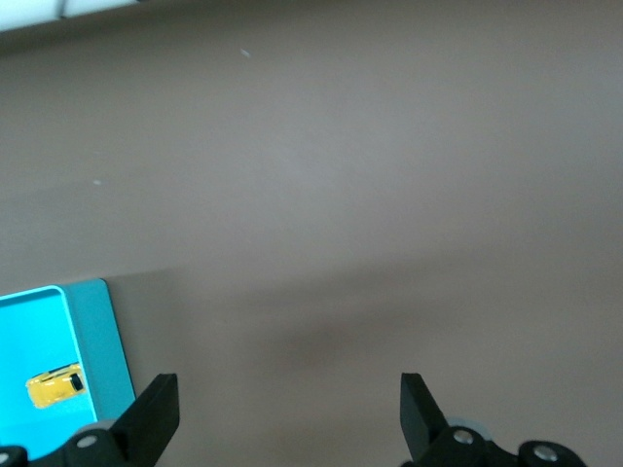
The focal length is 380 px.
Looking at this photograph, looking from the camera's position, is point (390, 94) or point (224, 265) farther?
point (224, 265)

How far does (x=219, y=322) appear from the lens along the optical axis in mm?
553

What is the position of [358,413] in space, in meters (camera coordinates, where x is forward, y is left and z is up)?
(0.561, -0.066, -0.262)

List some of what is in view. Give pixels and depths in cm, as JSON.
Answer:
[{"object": "yellow beetle car", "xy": [54, 386], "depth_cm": 53.1}, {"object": "teal tray", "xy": [105, 336], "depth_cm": 52.4}]

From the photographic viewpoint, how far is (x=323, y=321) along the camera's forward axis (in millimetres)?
548

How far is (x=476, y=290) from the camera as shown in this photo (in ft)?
1.755

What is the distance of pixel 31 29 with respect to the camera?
51.6 cm

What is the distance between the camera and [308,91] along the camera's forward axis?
0.513 meters

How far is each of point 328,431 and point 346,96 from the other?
488mm

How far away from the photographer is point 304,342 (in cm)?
55.2

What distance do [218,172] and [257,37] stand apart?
19.0cm

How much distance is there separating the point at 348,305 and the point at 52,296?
1.437 ft

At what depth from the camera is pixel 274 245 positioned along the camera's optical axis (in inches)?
21.17

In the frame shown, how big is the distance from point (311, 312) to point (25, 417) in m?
0.472

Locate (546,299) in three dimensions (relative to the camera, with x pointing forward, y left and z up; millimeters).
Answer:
(533, -331, -88)

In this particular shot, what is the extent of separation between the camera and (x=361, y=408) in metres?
0.560
